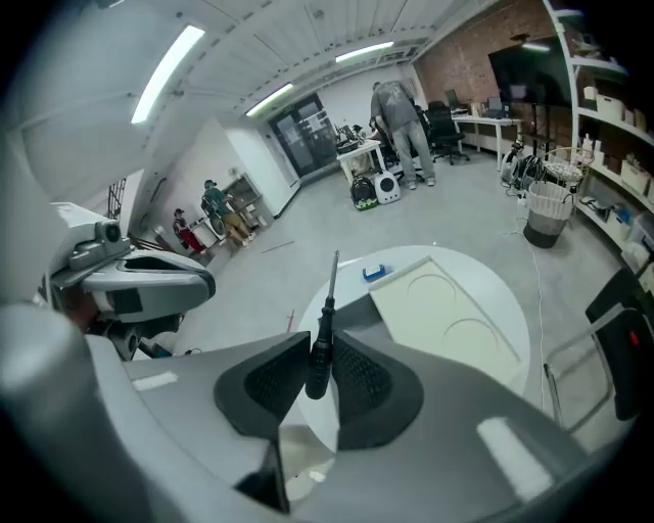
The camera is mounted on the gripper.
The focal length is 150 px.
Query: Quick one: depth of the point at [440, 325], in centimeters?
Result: Around 18.0cm.
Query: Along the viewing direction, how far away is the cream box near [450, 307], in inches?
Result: Around 7.4in.
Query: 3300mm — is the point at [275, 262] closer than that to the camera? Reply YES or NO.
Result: YES
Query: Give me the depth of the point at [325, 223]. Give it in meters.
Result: Roughly 2.130m.
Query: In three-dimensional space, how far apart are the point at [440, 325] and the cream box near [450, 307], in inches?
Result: roughly 1.2in
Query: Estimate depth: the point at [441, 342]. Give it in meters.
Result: Around 0.165m.
